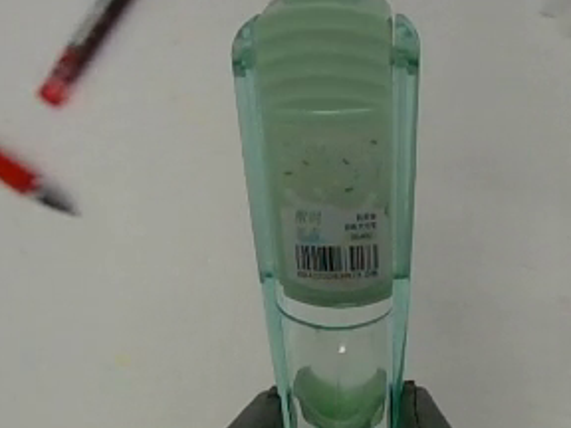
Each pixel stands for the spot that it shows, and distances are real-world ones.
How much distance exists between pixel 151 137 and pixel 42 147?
0.174ft

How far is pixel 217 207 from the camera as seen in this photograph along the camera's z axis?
307 millimetres

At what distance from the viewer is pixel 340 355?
0.13 metres

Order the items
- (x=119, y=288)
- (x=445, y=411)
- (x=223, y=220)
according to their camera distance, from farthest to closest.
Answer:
(x=119, y=288)
(x=223, y=220)
(x=445, y=411)

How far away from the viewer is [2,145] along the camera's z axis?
349 mm

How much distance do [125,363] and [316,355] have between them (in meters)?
0.22

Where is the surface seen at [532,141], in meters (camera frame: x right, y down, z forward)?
(0.081, -0.024, 0.254)

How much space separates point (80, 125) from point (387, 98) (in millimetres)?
238

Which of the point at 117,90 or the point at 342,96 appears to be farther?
the point at 117,90

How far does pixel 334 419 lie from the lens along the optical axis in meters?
0.14

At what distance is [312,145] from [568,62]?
16.1 centimetres

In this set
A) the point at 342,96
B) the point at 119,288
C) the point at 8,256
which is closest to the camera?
the point at 342,96

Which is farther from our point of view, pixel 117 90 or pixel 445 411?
pixel 117 90

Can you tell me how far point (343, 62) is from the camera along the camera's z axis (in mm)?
112

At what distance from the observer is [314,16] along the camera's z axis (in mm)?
111

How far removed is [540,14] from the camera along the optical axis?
0.25 meters

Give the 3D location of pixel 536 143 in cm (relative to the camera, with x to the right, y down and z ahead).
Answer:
(8.2, -2.3, 25.3)

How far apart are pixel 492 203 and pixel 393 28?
0.16 meters

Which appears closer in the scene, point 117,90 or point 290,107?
point 290,107

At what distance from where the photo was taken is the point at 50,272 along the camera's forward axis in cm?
34.5

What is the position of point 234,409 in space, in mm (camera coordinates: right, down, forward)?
(-20, 78, 312)

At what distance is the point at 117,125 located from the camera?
1.059ft

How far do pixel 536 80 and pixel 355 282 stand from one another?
0.15 meters
